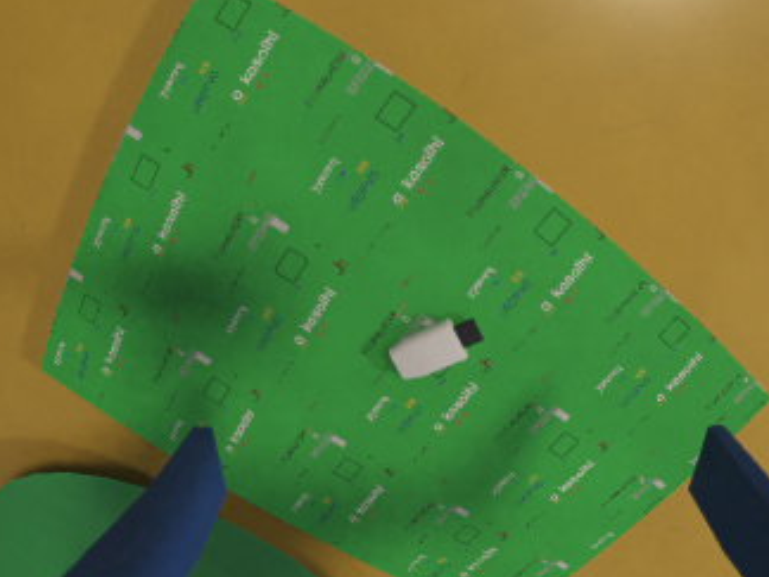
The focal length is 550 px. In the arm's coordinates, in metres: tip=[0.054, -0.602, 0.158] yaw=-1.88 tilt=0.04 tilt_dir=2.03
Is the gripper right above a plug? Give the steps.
Plug: pixel (435, 347)
Spot straight below the gripper: (458, 336)
Offset right in the image ≈ -0.007 m
Offset up in the image ≈ -0.003 m
Image right, in the arm's axes = (cos(yaw), sin(yaw)) = (cos(-1.88), sin(-1.88)) = (-0.304, -0.953)
Image up, in the arm's axes = (-sin(yaw), cos(yaw)) = (0.953, -0.304)
Move = offset right × image right + offset up × image up = -0.007 × (-0.304, -0.953) + (-0.003) × (0.953, -0.304) = (-0.001, 0.008) m
Target = tip + move = (0.054, -0.602) + (-0.001, 0.008) = (0.053, -0.594) m
Distance to move = √((-0.001)² + 0.008²) = 0.008 m
Lined up (within 0.02 m)? 0.008 < 0.02, so yes
